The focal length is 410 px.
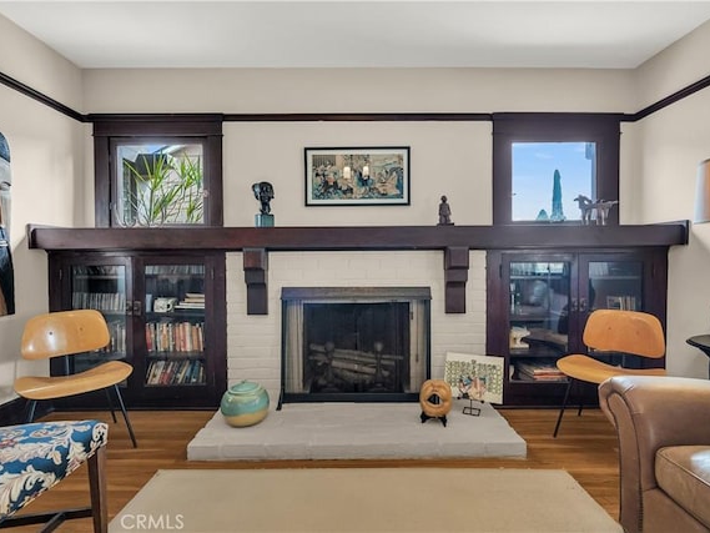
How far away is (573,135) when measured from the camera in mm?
3212

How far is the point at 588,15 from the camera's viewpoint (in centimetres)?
252

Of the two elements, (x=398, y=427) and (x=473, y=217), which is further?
(x=473, y=217)

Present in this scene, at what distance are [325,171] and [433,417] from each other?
1926 mm

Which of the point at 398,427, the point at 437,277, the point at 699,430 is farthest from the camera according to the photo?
the point at 437,277

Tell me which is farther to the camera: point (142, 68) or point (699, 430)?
point (142, 68)

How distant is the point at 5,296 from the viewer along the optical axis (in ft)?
8.18

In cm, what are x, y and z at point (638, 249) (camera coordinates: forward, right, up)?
(287, 196, 12)

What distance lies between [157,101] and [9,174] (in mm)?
1140

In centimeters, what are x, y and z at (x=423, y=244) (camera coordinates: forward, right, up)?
(276, 46, 15)

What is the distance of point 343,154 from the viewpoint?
3207 mm

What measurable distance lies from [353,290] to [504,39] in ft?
6.46

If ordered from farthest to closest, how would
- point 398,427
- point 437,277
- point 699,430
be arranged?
point 437,277
point 398,427
point 699,430

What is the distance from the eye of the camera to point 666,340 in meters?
2.92

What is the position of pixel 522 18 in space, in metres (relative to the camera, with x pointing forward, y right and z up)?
(2.54, 1.02, 1.52)

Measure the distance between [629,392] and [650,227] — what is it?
1.73 metres

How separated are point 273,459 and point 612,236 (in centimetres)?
252

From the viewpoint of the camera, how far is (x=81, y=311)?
257 cm

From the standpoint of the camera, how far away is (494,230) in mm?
2750

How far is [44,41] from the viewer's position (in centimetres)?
278

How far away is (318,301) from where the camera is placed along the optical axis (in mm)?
2877

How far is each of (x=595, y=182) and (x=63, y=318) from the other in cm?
384
